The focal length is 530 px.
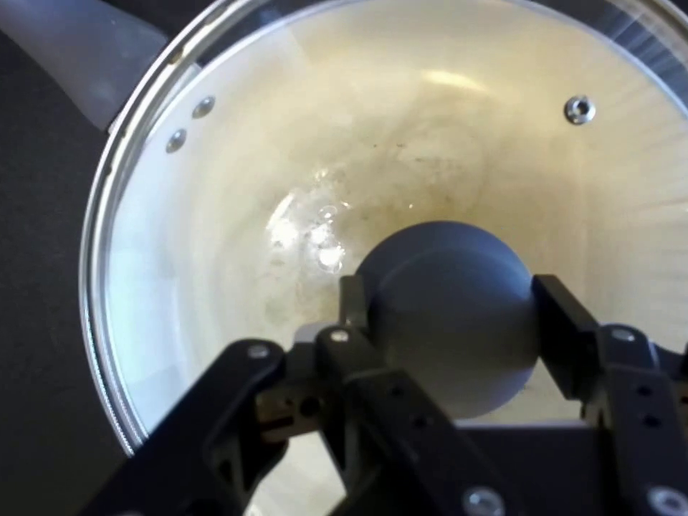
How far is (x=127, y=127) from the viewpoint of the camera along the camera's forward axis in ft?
0.69

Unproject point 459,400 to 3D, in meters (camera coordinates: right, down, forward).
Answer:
(0.035, 0.043, 0.158)

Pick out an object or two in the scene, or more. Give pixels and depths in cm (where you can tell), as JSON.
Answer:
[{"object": "dark knob", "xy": [445, 251], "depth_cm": 16.4}, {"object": "lid", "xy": [539, 179]}]

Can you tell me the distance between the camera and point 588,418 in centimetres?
12.1

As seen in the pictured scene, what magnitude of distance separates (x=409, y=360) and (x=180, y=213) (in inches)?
5.15

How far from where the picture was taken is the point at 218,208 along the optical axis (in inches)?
9.79

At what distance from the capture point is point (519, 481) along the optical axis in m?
0.08

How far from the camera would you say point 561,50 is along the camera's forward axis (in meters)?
0.21

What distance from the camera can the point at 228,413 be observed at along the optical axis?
96 mm

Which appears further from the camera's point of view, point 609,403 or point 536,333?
point 536,333

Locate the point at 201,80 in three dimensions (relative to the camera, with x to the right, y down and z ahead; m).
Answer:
(-0.057, -0.072, 0.214)

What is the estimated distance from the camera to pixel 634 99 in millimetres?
212

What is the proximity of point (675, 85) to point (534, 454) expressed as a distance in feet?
0.59

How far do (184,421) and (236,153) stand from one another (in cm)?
16.8

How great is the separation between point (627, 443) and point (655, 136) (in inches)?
6.90

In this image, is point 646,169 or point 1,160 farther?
point 1,160

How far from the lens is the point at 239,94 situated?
0.739ft

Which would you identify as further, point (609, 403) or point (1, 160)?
point (1, 160)
